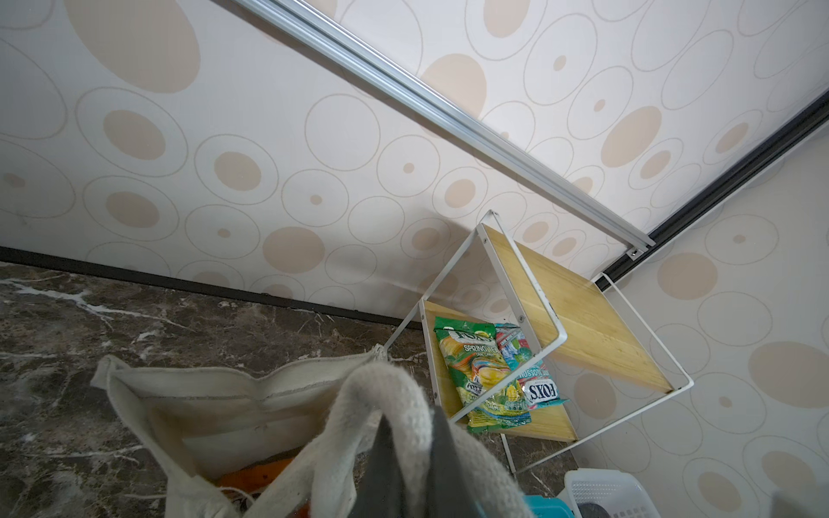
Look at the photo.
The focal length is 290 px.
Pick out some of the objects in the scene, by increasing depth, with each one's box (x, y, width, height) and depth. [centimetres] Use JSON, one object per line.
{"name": "wooden shelf rack", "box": [385, 211, 308, 262], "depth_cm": 37.1}
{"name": "green candy bag", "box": [434, 317, 98, 116], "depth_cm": 43.0}
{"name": "white plastic basket", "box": [558, 468, 102, 50], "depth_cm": 60.9}

